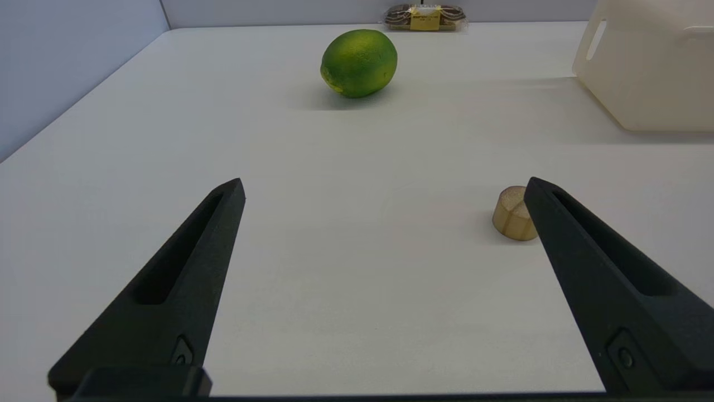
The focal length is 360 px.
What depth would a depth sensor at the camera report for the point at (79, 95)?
About 15.7 in.
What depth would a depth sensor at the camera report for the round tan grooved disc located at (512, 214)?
About 8.9 in.
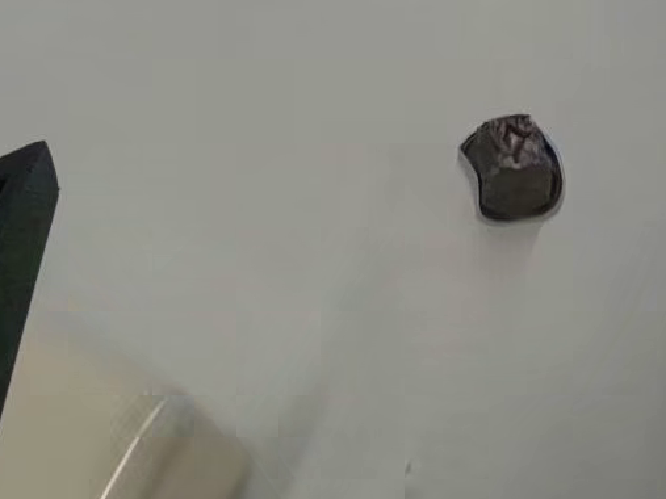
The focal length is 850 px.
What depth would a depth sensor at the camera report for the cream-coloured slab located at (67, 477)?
About 6.6 in.
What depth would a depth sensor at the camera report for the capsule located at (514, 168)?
About 9.8 in.
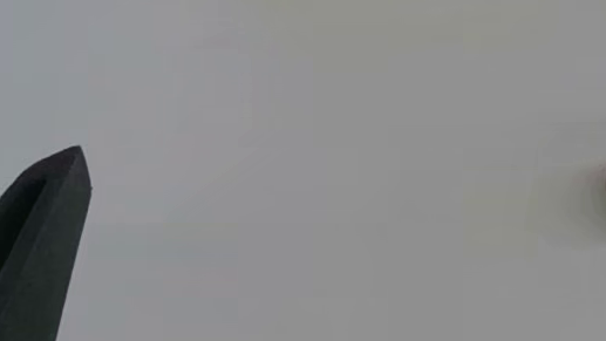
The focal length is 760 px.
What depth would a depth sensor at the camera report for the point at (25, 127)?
About 11.6 in.
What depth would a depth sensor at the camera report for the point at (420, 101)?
About 10.9 in.
